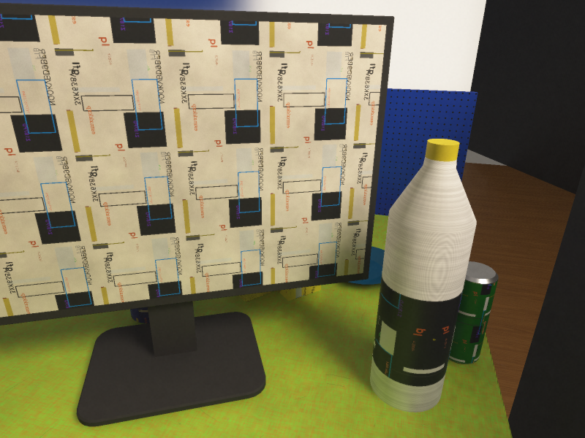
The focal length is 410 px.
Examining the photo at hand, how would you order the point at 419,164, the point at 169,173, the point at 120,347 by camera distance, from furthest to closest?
the point at 419,164
the point at 120,347
the point at 169,173

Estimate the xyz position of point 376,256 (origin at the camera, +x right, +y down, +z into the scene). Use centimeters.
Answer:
(16.8, 7.5, 82.3)

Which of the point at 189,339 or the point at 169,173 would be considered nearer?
the point at 169,173

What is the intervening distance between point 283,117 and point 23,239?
0.309m

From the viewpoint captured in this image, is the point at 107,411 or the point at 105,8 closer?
the point at 105,8

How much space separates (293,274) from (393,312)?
145 millimetres

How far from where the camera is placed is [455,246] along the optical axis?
1.323 ft

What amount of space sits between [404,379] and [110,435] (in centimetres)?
33.2

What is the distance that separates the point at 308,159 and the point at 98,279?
28.1 centimetres

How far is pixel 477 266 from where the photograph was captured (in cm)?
53.9

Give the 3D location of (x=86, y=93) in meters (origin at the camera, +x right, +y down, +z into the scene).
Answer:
(-0.200, -0.123, 0.403)

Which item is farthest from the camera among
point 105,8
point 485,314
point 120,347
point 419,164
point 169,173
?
point 419,164

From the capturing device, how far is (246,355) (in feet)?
1.828

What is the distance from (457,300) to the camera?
0.439 meters

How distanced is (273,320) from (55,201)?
0.351 metres

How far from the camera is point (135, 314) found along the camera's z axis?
2.044 feet

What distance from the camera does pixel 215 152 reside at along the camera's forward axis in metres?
0.456

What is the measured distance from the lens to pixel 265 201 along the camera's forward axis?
49.3cm

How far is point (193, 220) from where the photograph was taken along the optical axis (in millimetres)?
480

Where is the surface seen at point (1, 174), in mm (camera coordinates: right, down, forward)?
(-290, -44, 412)

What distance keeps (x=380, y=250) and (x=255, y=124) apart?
47.0 centimetres

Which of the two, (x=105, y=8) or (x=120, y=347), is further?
(x=120, y=347)

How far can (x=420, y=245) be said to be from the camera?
407 mm
